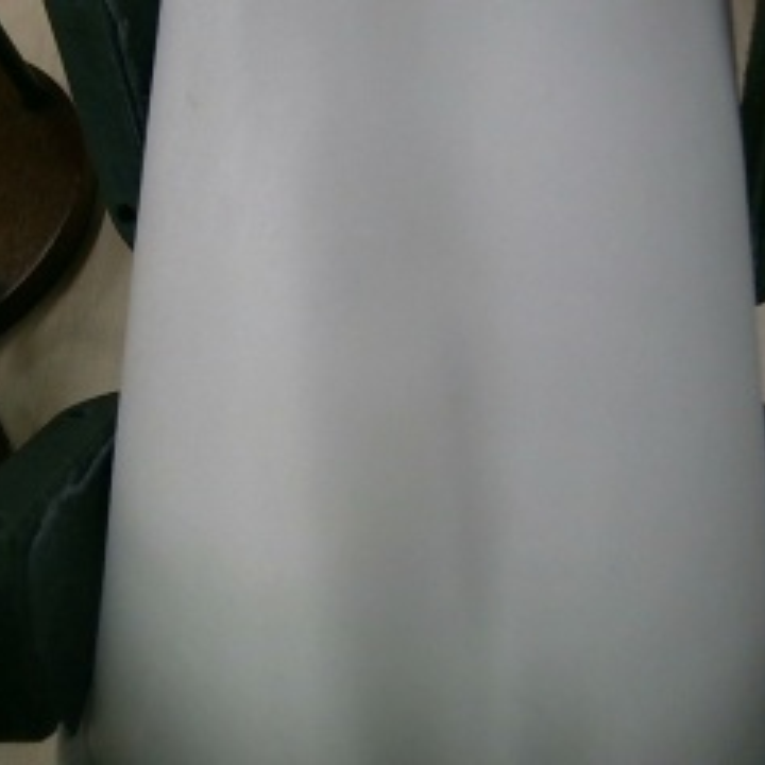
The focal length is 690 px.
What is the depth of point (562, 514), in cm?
5.0
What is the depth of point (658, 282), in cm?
5.3
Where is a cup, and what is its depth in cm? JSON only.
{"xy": [438, 320], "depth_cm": 5.1}
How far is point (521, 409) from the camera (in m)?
0.05
